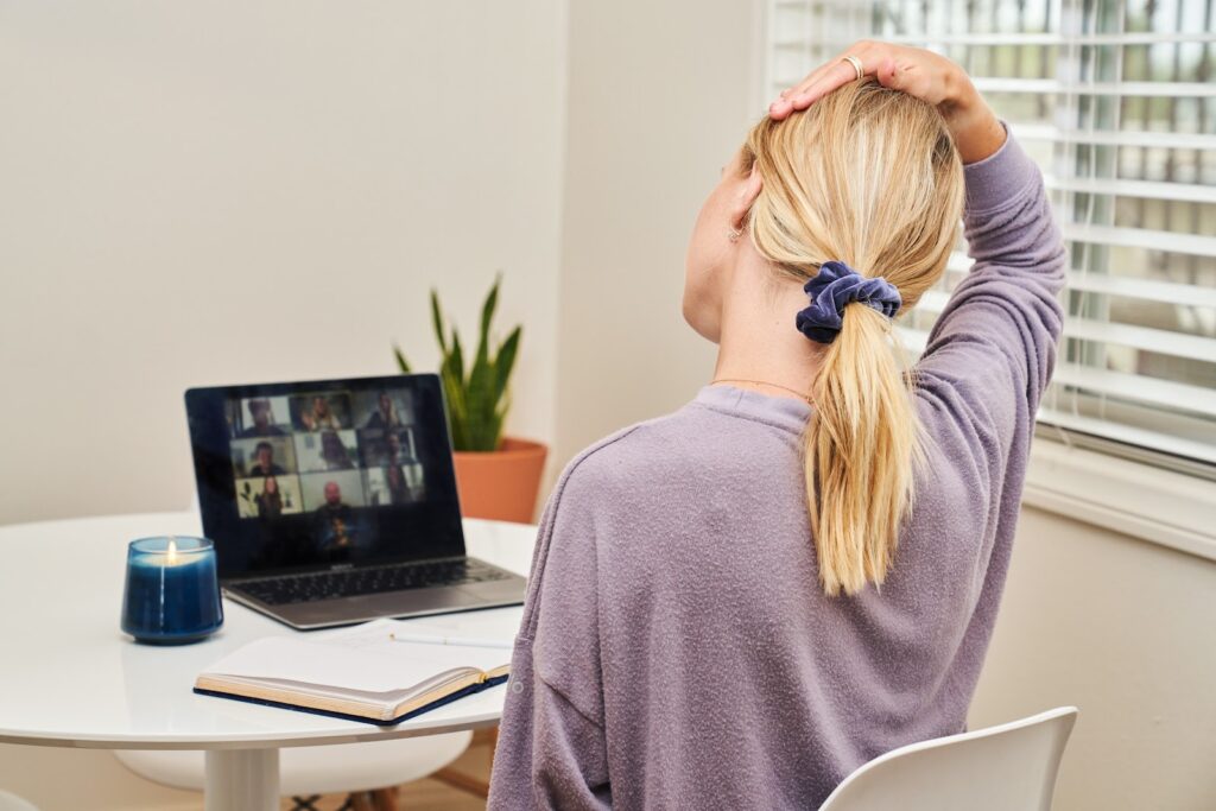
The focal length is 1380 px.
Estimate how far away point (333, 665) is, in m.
1.344
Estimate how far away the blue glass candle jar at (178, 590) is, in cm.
146.9
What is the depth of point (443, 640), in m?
1.483
